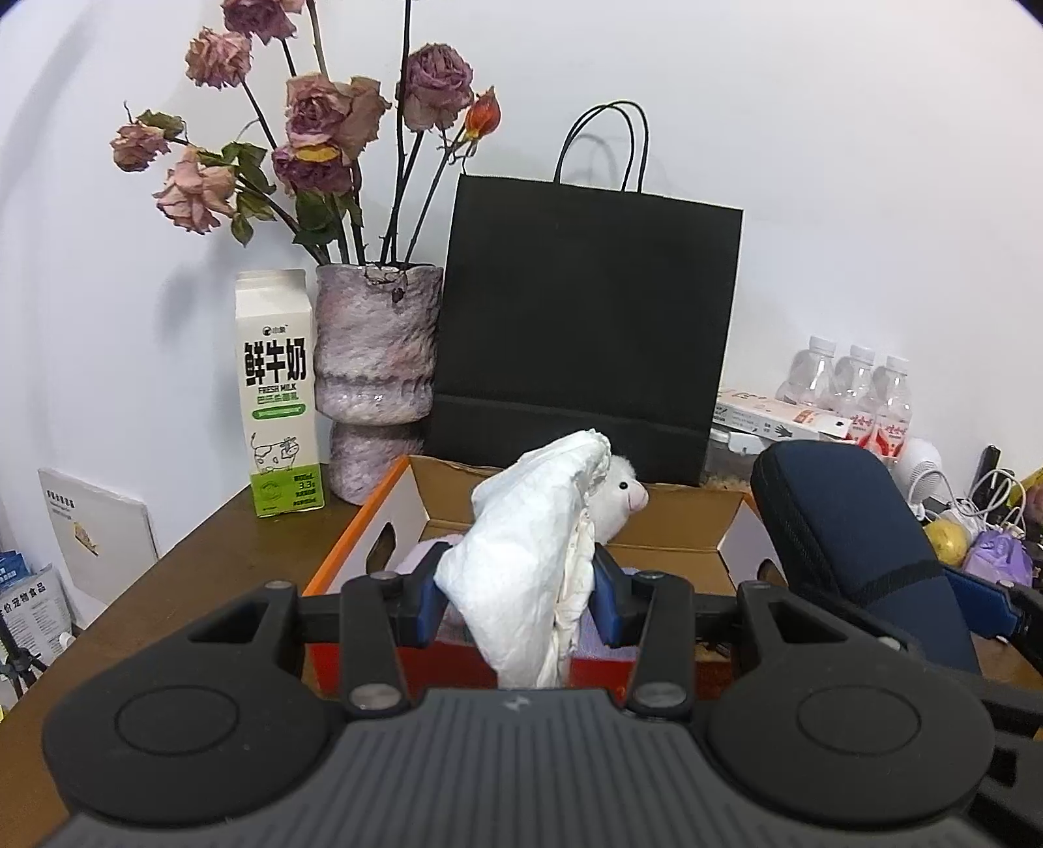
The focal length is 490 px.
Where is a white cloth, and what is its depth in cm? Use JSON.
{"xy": [519, 575], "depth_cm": 11.4}
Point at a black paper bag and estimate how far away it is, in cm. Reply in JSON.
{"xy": [588, 304], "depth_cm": 40.3}
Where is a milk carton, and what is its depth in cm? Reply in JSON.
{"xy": [273, 307], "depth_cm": 38.8}
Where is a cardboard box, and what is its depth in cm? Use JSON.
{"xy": [704, 537], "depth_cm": 44.9}
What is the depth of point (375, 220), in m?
0.501
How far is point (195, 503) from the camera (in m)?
0.652
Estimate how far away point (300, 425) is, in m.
0.428
